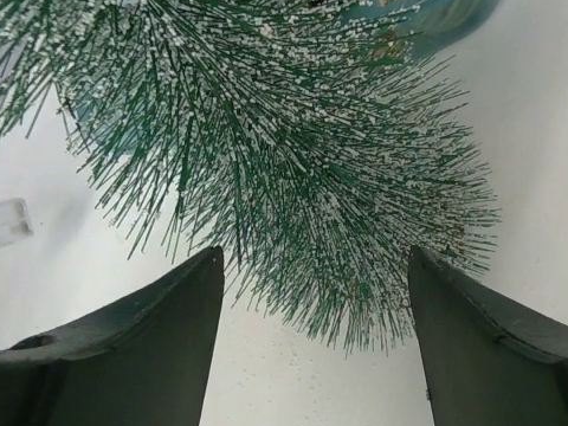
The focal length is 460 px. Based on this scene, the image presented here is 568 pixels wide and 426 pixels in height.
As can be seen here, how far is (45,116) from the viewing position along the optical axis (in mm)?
541

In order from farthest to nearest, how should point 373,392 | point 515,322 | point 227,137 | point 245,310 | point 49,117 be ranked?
1. point 49,117
2. point 245,310
3. point 373,392
4. point 227,137
5. point 515,322

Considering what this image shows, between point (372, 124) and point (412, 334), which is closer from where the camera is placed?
point (372, 124)

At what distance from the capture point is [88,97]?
13.3 cm

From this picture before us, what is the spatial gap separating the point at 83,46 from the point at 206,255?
65mm

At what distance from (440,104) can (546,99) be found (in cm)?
6.8

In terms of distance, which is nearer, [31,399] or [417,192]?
[31,399]

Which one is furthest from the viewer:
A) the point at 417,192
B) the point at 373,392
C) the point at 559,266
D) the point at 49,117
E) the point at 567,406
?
the point at 49,117

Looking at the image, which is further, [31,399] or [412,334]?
[412,334]

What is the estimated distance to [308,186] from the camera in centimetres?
16.7

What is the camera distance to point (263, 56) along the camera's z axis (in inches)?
5.11

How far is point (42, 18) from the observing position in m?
0.113

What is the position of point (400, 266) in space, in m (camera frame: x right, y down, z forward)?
(0.054, 0.025, 0.211)

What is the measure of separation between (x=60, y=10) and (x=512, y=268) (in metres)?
0.256

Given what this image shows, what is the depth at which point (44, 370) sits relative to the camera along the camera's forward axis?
5.8 centimetres

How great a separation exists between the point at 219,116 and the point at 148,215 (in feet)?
0.961

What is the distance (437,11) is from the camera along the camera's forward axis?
0.290 meters

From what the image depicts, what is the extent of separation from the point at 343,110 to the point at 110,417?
11.2 centimetres

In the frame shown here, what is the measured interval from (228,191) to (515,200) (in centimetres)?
19.7

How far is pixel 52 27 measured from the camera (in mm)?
115

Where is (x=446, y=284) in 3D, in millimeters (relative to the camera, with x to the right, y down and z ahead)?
(38, 17, 106)

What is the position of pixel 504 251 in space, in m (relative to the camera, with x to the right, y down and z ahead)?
(0.133, 0.023, 0.271)

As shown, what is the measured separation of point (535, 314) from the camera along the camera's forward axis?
0.284ft
